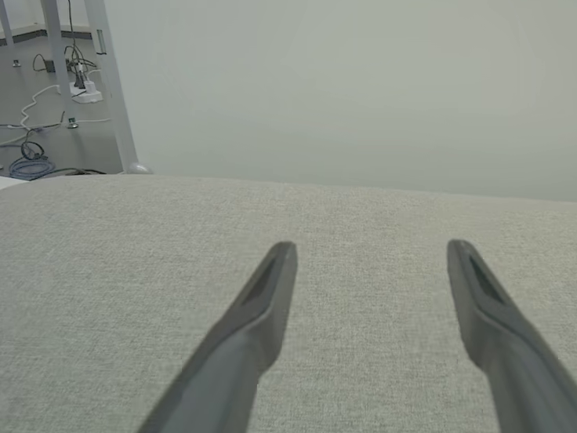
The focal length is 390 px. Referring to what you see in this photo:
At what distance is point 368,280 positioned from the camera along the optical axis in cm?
27.2

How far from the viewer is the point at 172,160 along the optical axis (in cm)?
70.3

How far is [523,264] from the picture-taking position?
28.4 cm

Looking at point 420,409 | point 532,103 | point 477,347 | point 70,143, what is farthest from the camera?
point 70,143

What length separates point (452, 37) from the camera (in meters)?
0.51

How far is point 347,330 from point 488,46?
482 millimetres

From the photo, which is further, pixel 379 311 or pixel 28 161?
pixel 28 161

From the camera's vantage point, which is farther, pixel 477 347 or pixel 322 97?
pixel 322 97

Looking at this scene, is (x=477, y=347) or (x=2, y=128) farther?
(x=2, y=128)

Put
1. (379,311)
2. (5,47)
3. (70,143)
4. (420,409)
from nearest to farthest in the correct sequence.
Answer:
(420,409) → (379,311) → (70,143) → (5,47)

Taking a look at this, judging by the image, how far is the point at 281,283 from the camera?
93 millimetres

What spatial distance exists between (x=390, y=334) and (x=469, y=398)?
58 mm

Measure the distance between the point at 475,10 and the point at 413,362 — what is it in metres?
0.49

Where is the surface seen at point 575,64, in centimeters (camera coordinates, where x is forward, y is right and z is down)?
(49.7, 41.6, -22.5)

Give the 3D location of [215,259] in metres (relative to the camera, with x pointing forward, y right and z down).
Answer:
(0.299, -0.054, 0.032)

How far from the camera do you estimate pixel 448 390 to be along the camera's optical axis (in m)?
0.20

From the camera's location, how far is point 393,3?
504 millimetres

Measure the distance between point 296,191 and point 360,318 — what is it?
0.19 m

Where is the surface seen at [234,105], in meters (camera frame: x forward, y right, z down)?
(0.625, -0.082, -0.174)

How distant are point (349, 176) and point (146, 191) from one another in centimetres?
35.5

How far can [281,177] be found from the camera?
0.68 m

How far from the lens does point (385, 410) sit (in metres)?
0.19

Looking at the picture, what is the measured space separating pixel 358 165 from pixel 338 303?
1.395 ft
